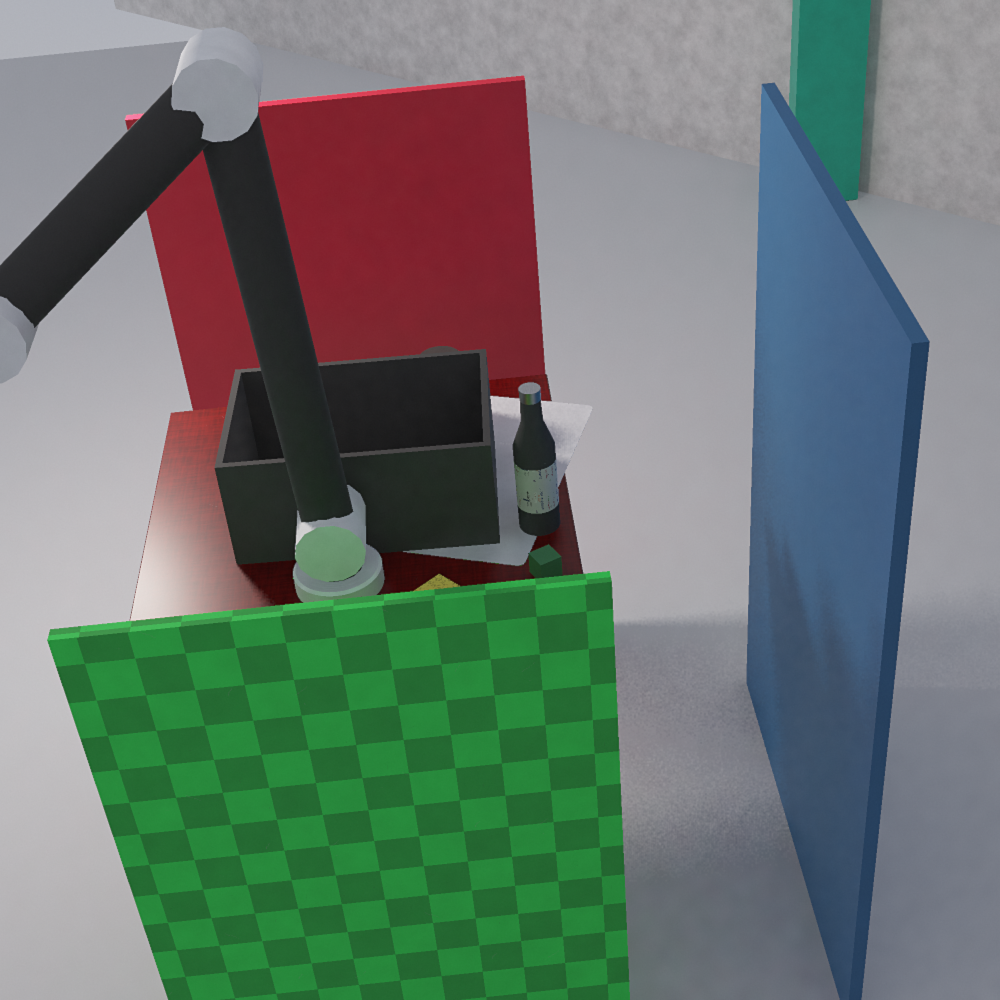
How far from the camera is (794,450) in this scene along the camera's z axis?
231.1cm

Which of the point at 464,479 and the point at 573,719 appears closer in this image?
the point at 573,719

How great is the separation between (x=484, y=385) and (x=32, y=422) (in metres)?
2.172

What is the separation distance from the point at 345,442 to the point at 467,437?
190 millimetres

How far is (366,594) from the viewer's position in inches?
81.56

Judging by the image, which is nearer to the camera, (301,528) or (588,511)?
(301,528)

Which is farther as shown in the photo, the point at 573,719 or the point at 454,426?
the point at 454,426

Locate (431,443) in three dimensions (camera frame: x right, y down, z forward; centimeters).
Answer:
(-10.7, -8.8, 236.3)

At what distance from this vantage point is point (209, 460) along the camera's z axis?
7.875 ft

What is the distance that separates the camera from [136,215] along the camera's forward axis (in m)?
1.679

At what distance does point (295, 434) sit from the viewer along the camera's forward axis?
6.324 feet

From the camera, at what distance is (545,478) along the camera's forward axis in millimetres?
2119

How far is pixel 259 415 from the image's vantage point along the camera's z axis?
2323 millimetres

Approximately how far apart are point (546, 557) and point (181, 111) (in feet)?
2.553

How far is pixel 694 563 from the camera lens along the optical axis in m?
3.308

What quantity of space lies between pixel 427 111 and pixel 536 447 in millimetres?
707

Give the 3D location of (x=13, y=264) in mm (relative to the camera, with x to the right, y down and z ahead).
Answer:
(-529, -256, 1645)
